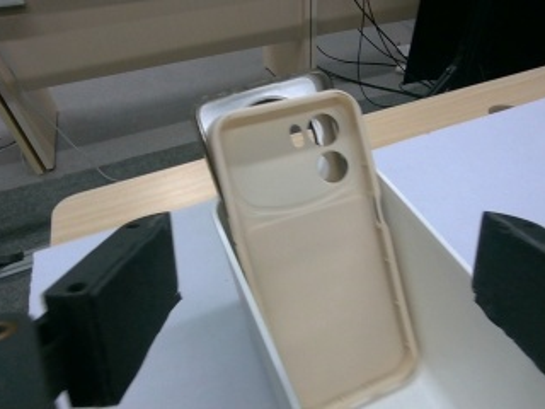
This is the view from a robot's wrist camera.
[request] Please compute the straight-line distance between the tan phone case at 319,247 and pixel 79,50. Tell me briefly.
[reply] Straight line: 148 centimeters.
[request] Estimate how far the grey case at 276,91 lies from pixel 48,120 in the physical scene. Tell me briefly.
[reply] They're about 183 centimeters apart.
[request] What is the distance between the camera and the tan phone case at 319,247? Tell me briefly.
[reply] I'd say 20 centimeters.
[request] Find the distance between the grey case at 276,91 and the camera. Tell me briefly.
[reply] Maybe 20 centimeters.
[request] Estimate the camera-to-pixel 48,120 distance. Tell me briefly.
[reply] Roughly 170 centimeters from the viewpoint.
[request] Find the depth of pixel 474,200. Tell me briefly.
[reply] That's 32 centimeters.
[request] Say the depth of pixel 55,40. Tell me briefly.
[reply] It's about 131 centimeters away.
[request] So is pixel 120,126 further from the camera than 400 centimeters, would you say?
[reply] No
